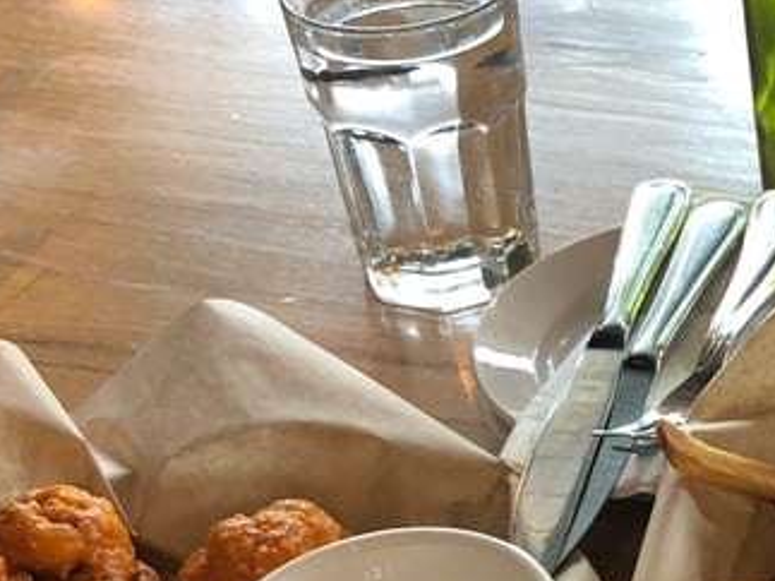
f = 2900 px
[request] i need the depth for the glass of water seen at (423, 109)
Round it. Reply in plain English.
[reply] I'd estimate 39 in.
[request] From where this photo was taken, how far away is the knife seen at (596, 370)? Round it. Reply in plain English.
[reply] About 35 in.
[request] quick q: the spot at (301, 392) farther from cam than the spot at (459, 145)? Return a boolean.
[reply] False
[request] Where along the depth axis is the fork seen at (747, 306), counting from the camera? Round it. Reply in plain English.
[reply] 36 in or so.
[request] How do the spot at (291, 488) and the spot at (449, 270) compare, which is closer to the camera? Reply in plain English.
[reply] That's the spot at (291, 488).
